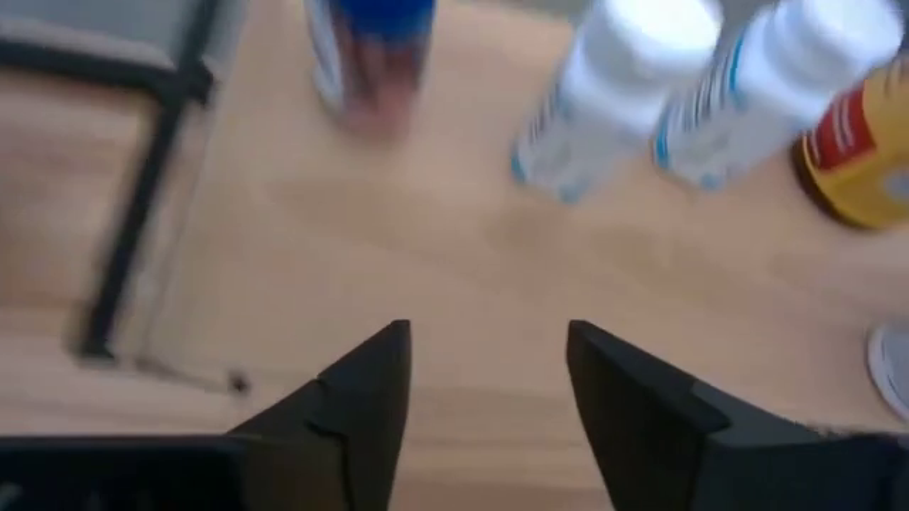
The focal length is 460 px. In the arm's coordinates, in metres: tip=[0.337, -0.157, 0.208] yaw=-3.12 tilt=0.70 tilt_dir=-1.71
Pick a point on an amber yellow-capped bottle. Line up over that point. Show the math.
Amber yellow-capped bottle: at (859, 142)
Going straight down, the gripper lands at: (453, 366)
Gap right in the picture ≈ 0.184 m
Gap up in the picture ≈ 0.101 m
Picture right, in the arm's axes = (cos(yaw), sin(yaw)) = (cos(-3.12), sin(-3.12)) = (-1.000, -0.022)
Picture up, in the arm's axes = (-sin(yaw), cos(yaw)) = (0.022, -1.000)
Move = gap right × picture right + gap up × picture up = 0.184 × (-1.000, -0.022) + 0.101 × (0.022, -1.000) = (-0.182, -0.105) m
New position = tip + move = (0.337, -0.157) + (-0.182, -0.105) = (0.155, -0.262) m
Distance to move = √((-0.182)² + (-0.105)²) = 0.210 m
Lined up already (within 0.02 m)? 0.210 ≥ 0.02, so no
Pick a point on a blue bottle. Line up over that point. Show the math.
Blue bottle: at (372, 51)
Going straight down, the gripper lands at: (453, 366)
Gap right in the picture ≈ -0.035 m
Gap up in the picture ≈ 0.096 m
Picture right, in the arm's axes = (cos(yaw), sin(yaw)) = (cos(-3.12), sin(-3.12)) = (-1.000, -0.022)
Picture up, in the arm's axes = (-sin(yaw), cos(yaw)) = (0.022, -1.000)
Move = gap right × picture right + gap up × picture up = -0.035 × (-1.000, -0.022) + 0.096 × (0.022, -1.000) = (0.037, -0.095) m
New position = tip + move = (0.337, -0.157) + (0.037, -0.095) = (0.374, -0.252) m
Distance to move = √(0.037² + (-0.095)²) = 0.102 m
Lined up already (within 0.02 m)? 0.102 ≥ 0.02, so no
